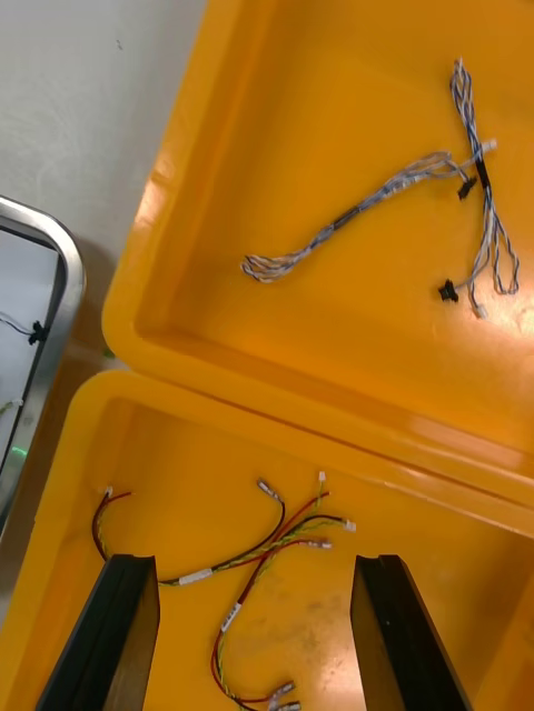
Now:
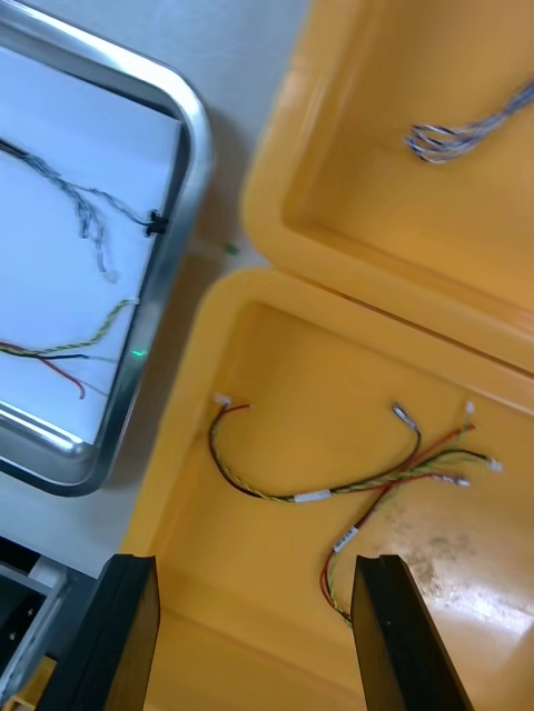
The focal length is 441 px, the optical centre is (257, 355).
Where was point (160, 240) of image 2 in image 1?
[42, 348]
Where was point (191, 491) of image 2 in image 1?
[78, 587]
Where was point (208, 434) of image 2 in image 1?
[91, 525]
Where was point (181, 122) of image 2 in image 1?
[58, 253]
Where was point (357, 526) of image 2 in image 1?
[240, 601]
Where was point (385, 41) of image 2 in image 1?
[219, 196]
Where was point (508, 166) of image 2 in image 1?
[320, 283]
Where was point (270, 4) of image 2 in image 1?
[131, 168]
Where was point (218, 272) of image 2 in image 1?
[97, 373]
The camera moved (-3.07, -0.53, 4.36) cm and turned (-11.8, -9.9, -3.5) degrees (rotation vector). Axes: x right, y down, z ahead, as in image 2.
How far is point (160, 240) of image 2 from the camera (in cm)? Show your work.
In image 1: (42, 348)
Lens distortion: small
Corrected for the turn = (42, 348) rotated by (11.8, 9.9, 3.5) degrees = (129, 248)
Disparity in x = 129 − 160 = -31 px
Pixels from centre = 129 − 257 = -128 px
Depth = (focal length × move right − pixels from centre × move ahead) / disparity = (441 × (-3.07) − (-128) × 4.36) / (-31) = (-1353.87 − (-558.08)) / (-31) = -795.79 / (-31) = 25.7 cm
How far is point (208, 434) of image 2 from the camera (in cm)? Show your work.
In image 1: (91, 525)
Lens distortion: small
Corrected for the turn = (91, 525) rotated by (11.8, 9.9, 3.5) degrees = (173, 414)
Disparity in x = 173 − 208 = -35 px
Pixels from centre = 173 − 257 = -84 px
Depth = (focal length × move right − pixels from centre × move ahead) / disparity = (441 × (-3.07) − (-84) × 4.36) / (-35) = (-1353.87 − (-366.24)) / (-35) = -987.63 / (-35) = 28.2 cm
